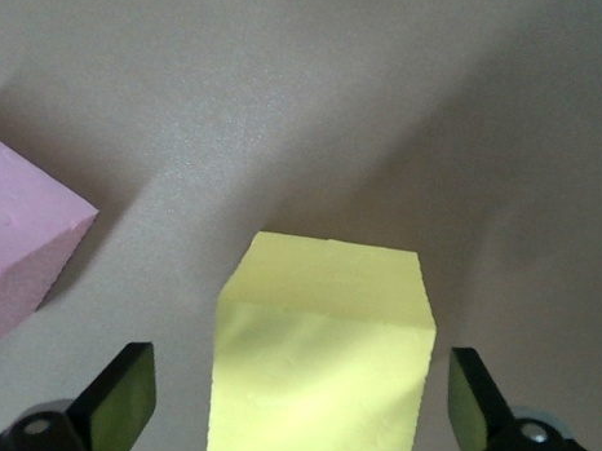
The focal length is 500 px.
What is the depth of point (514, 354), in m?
0.207
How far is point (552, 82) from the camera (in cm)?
18.0
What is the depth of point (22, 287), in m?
0.175
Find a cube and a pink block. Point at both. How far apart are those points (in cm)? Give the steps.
Cube: at (324, 327), depth: about 14.2 cm
Pink block: at (0, 226), depth: about 15.9 cm
Gap across the image: about 10.8 cm
Depth gap = 15.9 - 14.2 = 1.7 cm
Straight-line distance = sqrt(gap across the image^2 + depth gap^2) = sqrt(10.8^2 + 1.7^2) = 10.9 cm
